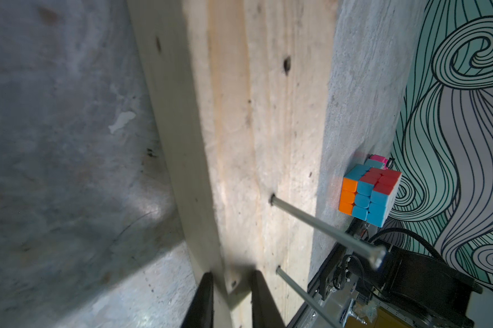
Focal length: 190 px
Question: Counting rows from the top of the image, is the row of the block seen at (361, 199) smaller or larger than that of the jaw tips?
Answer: Smaller.

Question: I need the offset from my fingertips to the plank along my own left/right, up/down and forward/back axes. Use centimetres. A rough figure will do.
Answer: Right: 0 centimeters, up: 9 centimeters and back: 0 centimeters.

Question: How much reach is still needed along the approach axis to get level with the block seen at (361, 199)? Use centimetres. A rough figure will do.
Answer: 15 centimeters.

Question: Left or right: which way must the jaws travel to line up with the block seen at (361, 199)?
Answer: Right.

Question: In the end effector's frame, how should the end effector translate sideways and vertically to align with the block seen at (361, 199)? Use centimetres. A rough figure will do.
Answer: Right: 18 centimeters and down: 6 centimeters.

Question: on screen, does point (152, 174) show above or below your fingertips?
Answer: Above.

